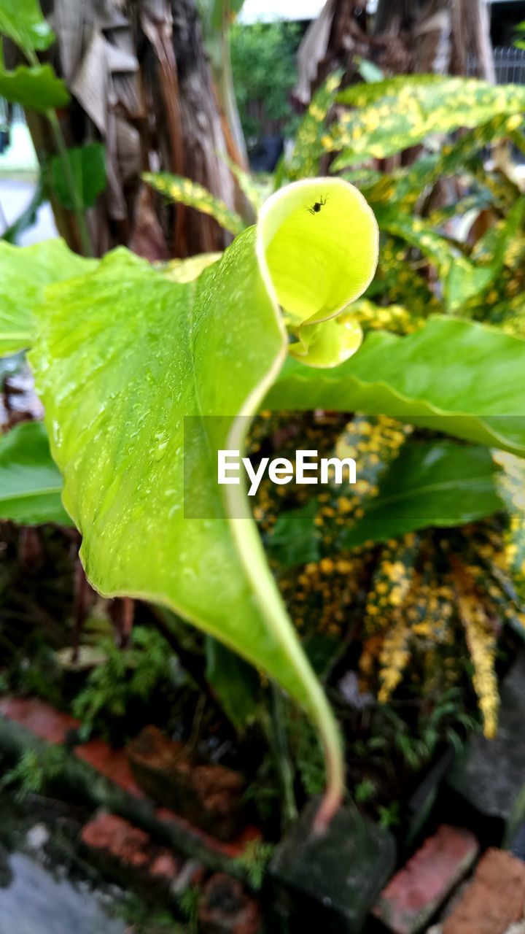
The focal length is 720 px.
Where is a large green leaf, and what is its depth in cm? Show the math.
Position in the image: (184, 408)
Endpoints: (175, 609), (278, 193)
Size in pixels = √((278 - 175)² + (609 - 193)²) = 429 px
Actual size ≈ 26.0 cm
Distance from the camera = focal length × actual size / size in pixels = 720 × 26.0 / 429 = 43.6 cm
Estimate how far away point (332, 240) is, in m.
0.444
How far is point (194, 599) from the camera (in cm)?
36.7
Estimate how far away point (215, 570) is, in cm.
37.0
